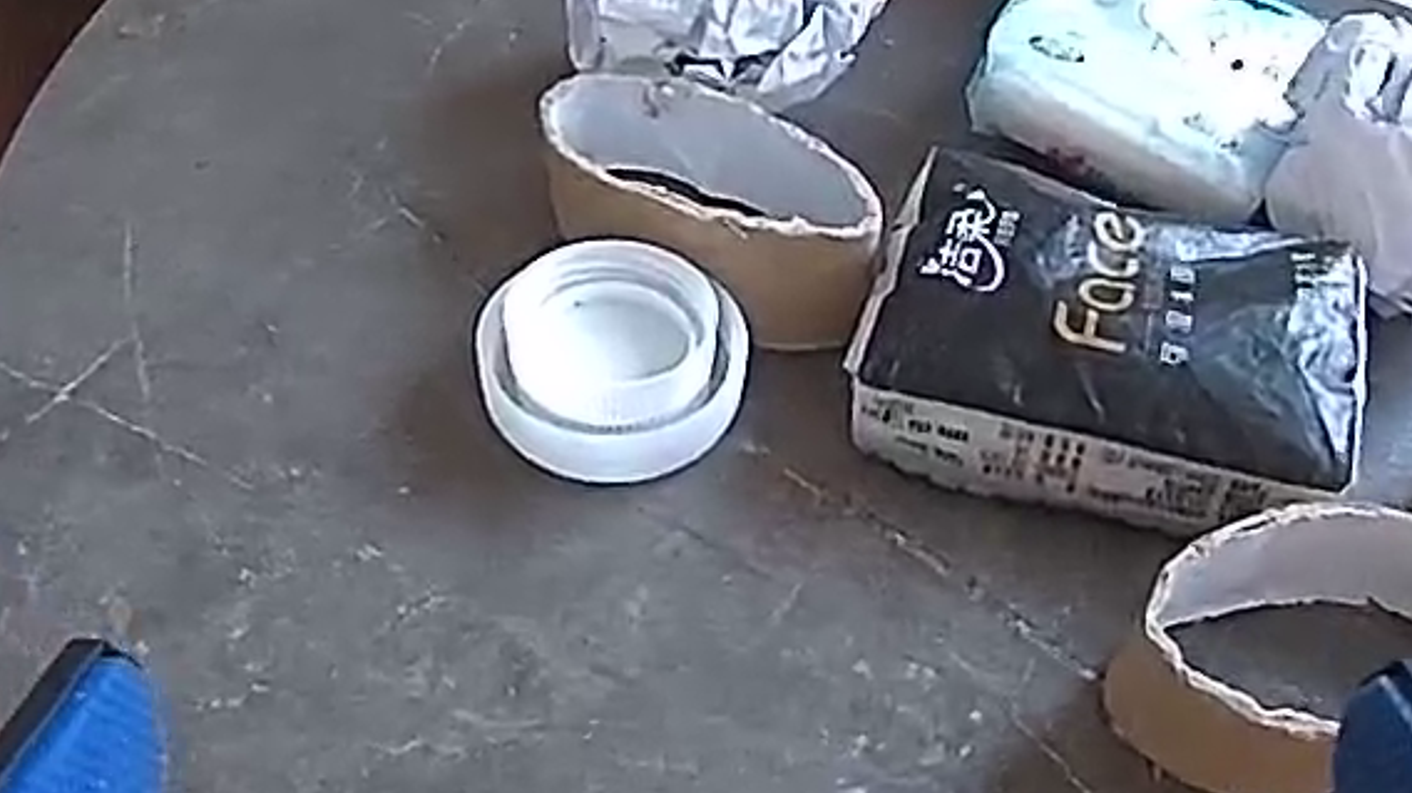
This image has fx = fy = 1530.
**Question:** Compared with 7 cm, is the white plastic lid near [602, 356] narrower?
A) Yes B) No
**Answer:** A)

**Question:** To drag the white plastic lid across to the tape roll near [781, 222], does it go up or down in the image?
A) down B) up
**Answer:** B)

